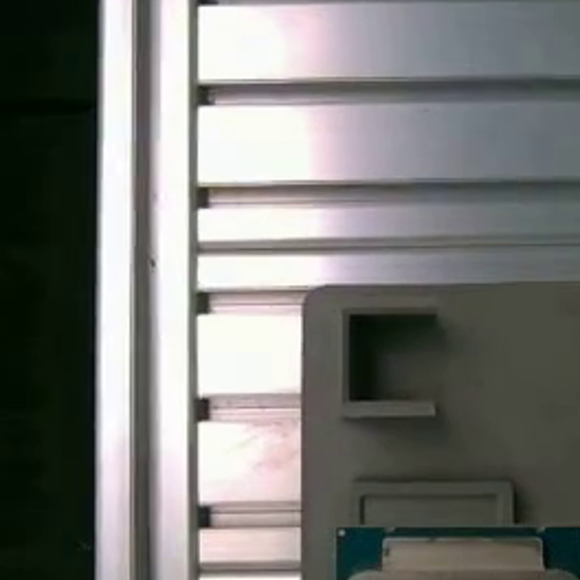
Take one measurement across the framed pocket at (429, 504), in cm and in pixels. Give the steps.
True size ≈ 5.4 cm
Opposite edges: (357, 504), (512, 504)
Size in pixels = 512 - 357 = 155 px
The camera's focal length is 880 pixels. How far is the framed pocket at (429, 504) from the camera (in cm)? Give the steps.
Distance = focal length · true size / size in pixels = 880 · 5.4 / 155 = 30.7 cm
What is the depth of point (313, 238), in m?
0.33
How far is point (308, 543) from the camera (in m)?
0.31
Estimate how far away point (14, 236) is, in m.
1.16
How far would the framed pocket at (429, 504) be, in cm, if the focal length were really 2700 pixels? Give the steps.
Distance = focal length · true size / size in pixels = 2700 · 5.4 / 155 = 94.1 cm
